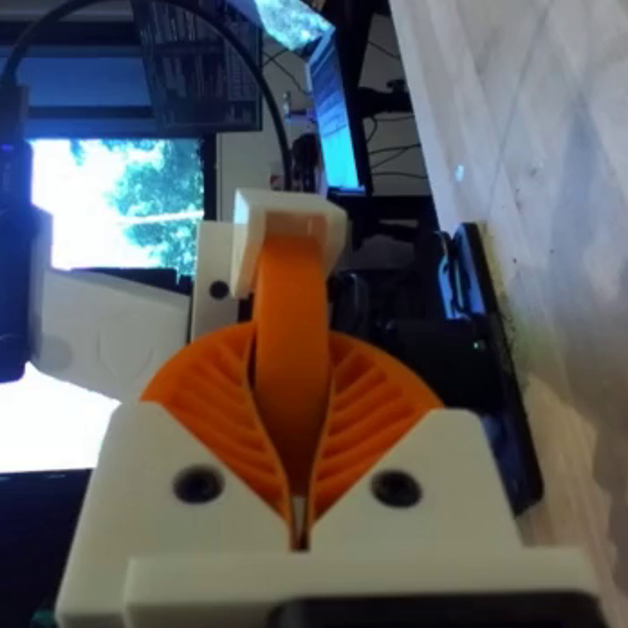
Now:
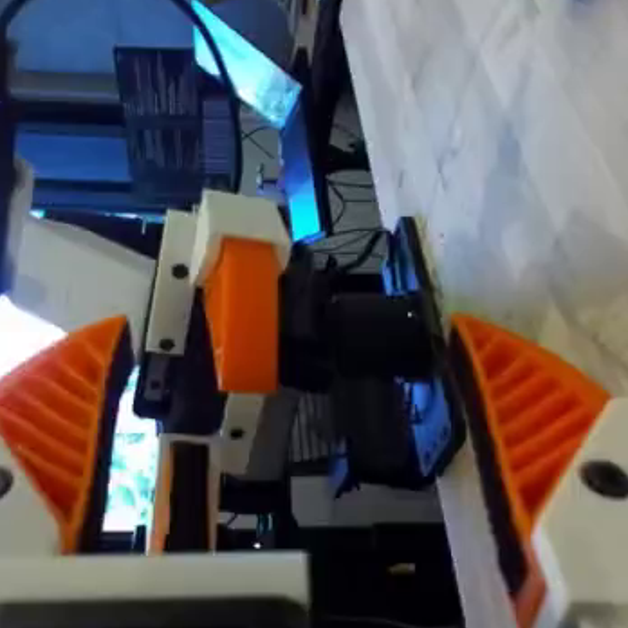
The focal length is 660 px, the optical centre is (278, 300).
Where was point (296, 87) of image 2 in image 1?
[328, 25]
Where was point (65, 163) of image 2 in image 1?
[82, 88]
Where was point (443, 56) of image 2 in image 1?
[517, 46]
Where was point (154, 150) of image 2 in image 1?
[174, 79]
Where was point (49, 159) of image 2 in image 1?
[59, 86]
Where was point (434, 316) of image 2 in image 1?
[504, 351]
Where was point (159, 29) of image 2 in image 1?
out of view
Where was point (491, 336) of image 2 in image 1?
on the gripper
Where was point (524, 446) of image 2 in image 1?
on the gripper
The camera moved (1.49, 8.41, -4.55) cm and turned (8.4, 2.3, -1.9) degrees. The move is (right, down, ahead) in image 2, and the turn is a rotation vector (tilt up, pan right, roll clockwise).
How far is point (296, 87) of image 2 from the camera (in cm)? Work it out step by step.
Same point in image 1: (328, 25)
Lens distortion: small
With the camera's turn undone = (328, 25) rotated by (-8.4, -2.3, 1.9) degrees = (307, 135)
Disparity in y = 135 − 87 = 48 px
Pixels from centre = 135 − 300 = -165 px
Depth = (focal length × move down − pixels from centre × move ahead) / disparity = (660 × 8.41 − (-165) × (-4.55)) / 48 = (5550.6 − 750.75) / 48 = 4799.85 / 48 = 100.0 cm
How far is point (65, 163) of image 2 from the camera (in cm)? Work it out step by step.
Same point in image 1: (82, 88)
Lens distortion: small
With the camera's turn undone = (82, 88) rotated by (-8.4, -2.3, 1.9) degrees = (66, 182)
Disparity in y = 182 − 163 = 19 px
Pixels from centre = 182 − 300 = -118 px
Depth = (focal length × move down − pixels from centre × move ahead) / disparity = (660 × 8.41 − (-118) × (-4.55)) / 19 = (5550.6 − 536.9) / 19 = 5013.7 / 19 = 263.9 cm
